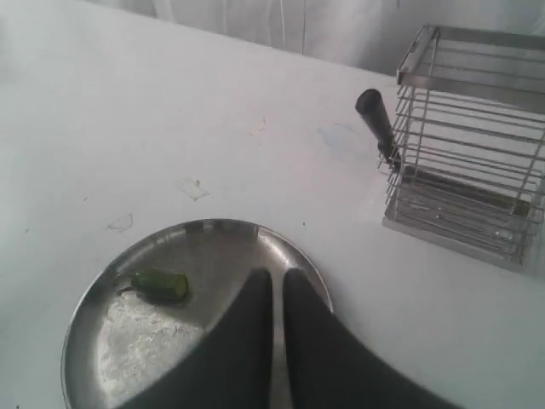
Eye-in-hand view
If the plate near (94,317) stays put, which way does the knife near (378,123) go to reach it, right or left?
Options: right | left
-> left
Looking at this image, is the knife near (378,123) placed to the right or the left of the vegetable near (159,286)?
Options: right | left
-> right
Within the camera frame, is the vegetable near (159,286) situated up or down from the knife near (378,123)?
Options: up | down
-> down
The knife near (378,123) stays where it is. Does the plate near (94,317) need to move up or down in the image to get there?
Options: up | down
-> up
